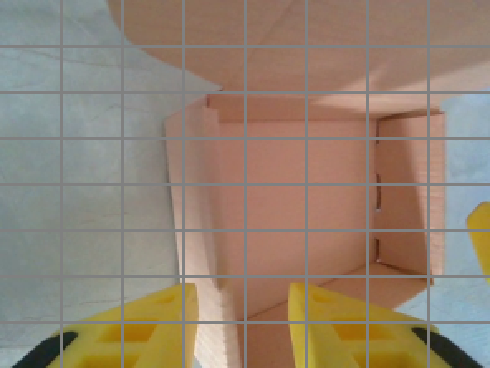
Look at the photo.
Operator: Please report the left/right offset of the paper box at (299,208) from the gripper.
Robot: The side-to-side move that centers the gripper on the paper box at (299,208) is 33 millimeters to the right.
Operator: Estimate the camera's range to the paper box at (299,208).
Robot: The paper box at (299,208) is at a depth of 171 millimeters.
